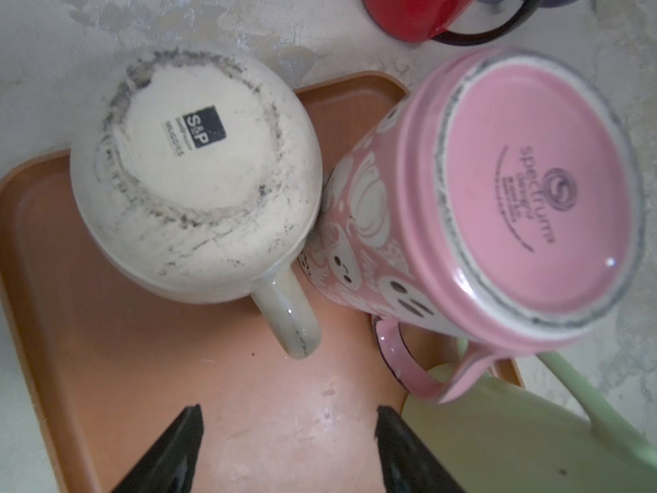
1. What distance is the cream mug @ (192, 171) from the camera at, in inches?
Roughly 3.1 in.
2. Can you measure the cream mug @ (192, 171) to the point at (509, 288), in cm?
My estimate is 9.3 cm.
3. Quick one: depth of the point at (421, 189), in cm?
7.7 cm from the camera.
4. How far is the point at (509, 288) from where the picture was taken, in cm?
Looks like 7.9 cm.
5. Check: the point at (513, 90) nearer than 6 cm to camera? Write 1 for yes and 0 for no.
0
